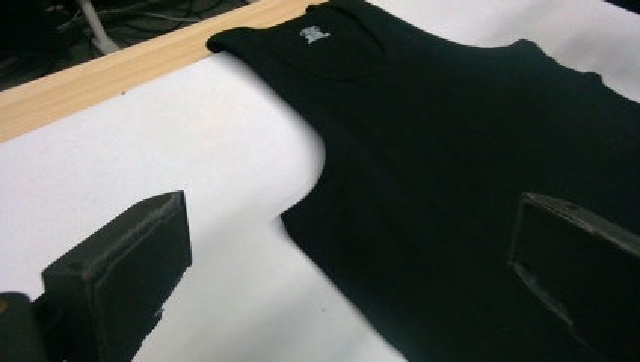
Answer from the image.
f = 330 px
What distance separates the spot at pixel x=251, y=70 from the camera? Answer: about 320 mm
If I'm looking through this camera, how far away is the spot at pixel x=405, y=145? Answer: about 273 mm
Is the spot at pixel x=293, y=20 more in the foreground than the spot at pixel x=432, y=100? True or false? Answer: false
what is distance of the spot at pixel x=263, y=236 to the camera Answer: about 220 mm
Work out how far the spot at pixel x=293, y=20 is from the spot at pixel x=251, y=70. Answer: about 99 mm
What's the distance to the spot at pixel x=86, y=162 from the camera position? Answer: about 243 mm
